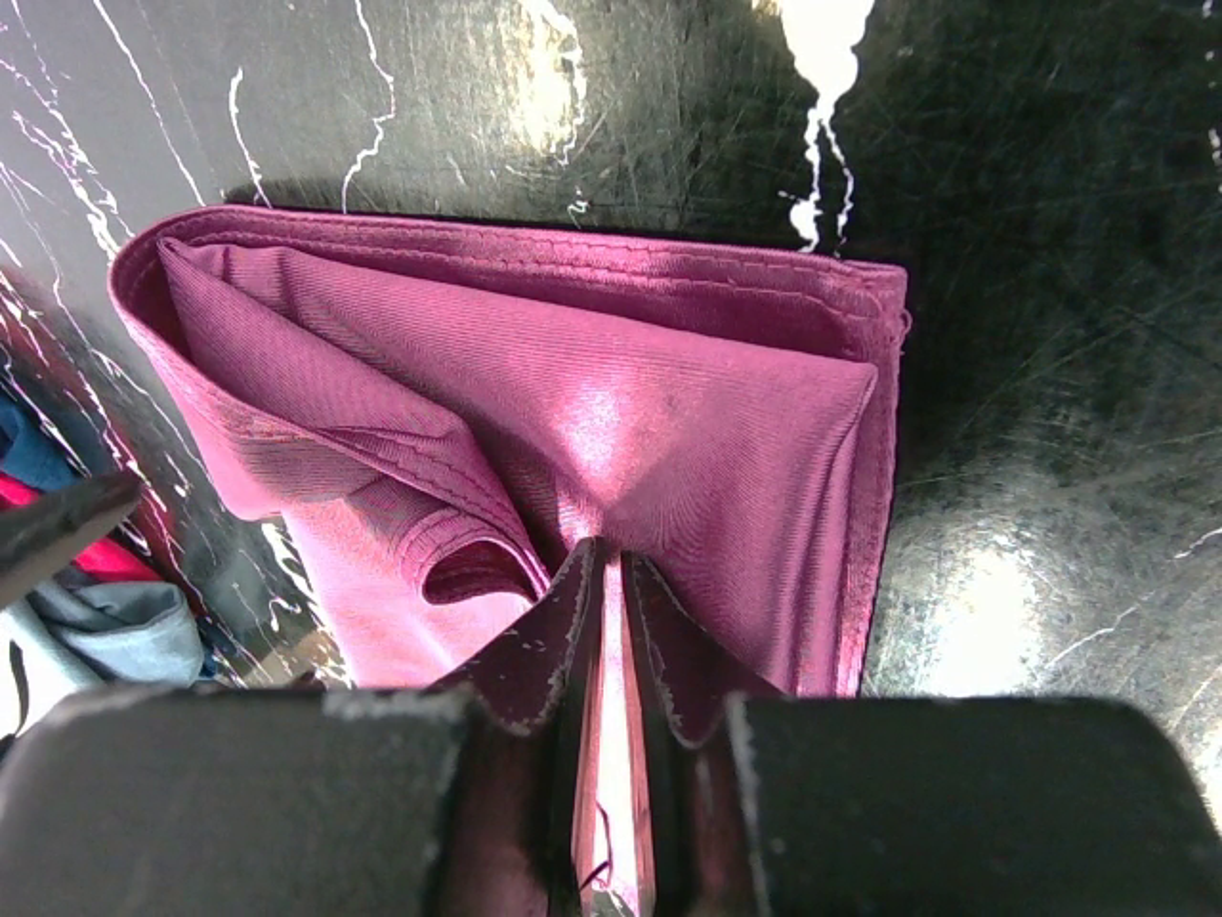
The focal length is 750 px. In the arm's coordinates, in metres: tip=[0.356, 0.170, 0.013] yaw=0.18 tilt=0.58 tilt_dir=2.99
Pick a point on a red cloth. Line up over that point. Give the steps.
Red cloth: pixel (107, 562)
Going straight down, the gripper lands at: (623, 548)
Error right in the image ~ -0.287 m
Error up in the image ~ -0.153 m
Image right, in the arm's axes = (cos(yaw), sin(yaw)) = (cos(0.18), sin(0.18)) = (0.984, 0.179)
Image up, in the arm's axes = (-sin(yaw), cos(yaw)) = (-0.179, 0.984)
Move = error right * image right + error up * image up = -0.287 * (0.984, 0.179) + (-0.153) * (-0.179, 0.984) = (-0.255, -0.202) m
New position = tip + move = (0.356, 0.170) + (-0.255, -0.202) = (0.101, -0.032) m
Distance to move = sqrt((-0.255)**2 + (-0.202)**2) = 0.325 m
Lined up to begin with (within 0.02 m)? 0.325 >= 0.02, so no
